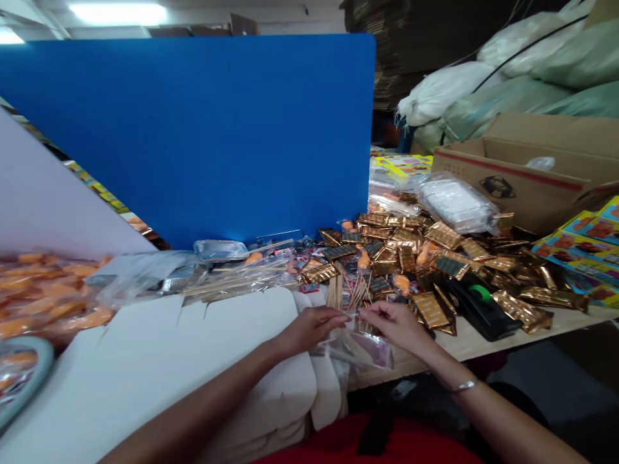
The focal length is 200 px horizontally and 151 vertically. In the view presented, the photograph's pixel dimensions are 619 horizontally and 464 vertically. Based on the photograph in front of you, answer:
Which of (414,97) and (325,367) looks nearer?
(325,367)

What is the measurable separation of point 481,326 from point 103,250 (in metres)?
1.00

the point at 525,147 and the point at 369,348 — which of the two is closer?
the point at 369,348

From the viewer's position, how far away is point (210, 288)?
52.1 centimetres

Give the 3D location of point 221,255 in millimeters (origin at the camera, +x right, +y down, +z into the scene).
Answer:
(-262, 95, 666)

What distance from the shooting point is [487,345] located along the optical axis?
1.164 feet

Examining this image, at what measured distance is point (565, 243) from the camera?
346 millimetres

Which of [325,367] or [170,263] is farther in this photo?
[170,263]

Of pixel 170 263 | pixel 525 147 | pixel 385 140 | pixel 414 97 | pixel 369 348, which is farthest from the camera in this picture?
pixel 385 140

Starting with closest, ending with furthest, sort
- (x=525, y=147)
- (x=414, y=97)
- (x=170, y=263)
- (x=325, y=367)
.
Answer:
(x=325, y=367)
(x=170, y=263)
(x=525, y=147)
(x=414, y=97)

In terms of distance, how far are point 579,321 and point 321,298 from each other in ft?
1.86

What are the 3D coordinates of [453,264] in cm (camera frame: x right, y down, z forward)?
(34.3, 10.3, 43.8)

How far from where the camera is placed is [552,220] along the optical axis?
0.47m

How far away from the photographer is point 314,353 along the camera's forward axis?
1.172 feet

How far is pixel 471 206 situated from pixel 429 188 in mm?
171

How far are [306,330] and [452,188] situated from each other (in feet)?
2.17

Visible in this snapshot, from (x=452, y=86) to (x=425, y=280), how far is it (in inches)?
48.02

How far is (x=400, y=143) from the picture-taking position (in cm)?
152.3

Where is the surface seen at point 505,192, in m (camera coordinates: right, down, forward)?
(0.603, -0.163, 0.545)

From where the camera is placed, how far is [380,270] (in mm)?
510

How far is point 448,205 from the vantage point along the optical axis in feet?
1.80

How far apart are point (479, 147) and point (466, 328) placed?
36.68 inches

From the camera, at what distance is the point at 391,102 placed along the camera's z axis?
1163mm
